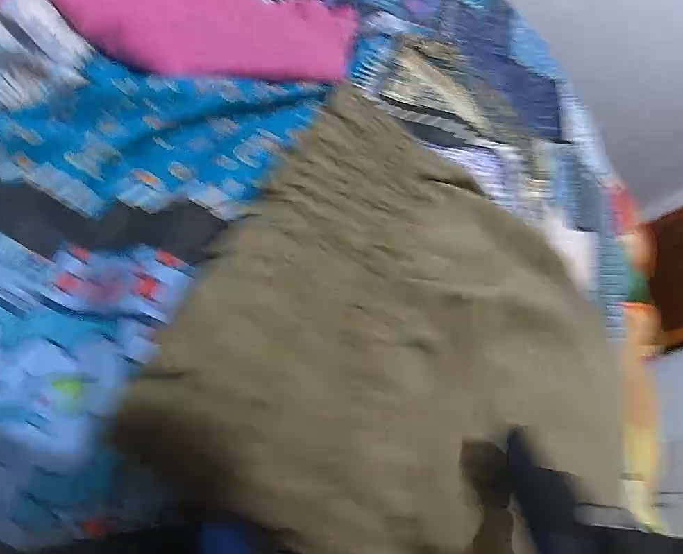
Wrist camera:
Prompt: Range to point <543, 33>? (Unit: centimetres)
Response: Around 130.1 centimetres.

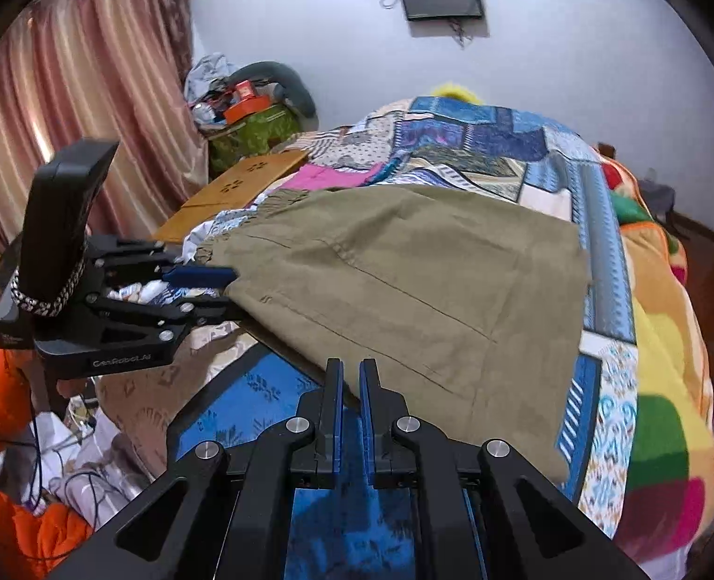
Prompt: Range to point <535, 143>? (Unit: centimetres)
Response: Around 49.1 centimetres.

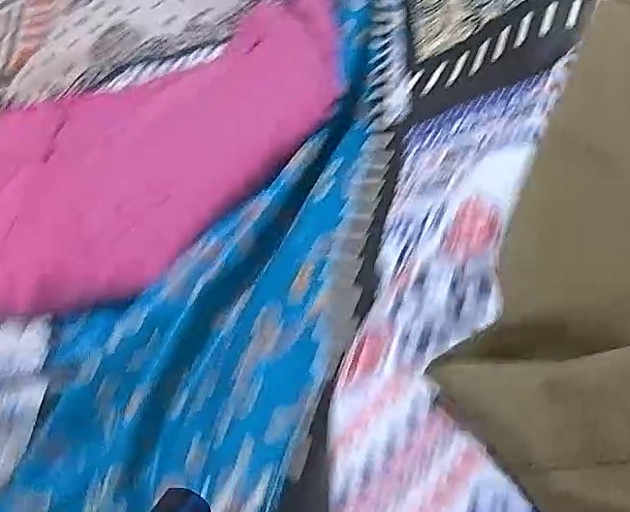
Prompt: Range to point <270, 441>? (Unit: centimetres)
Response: Around 14.0 centimetres.

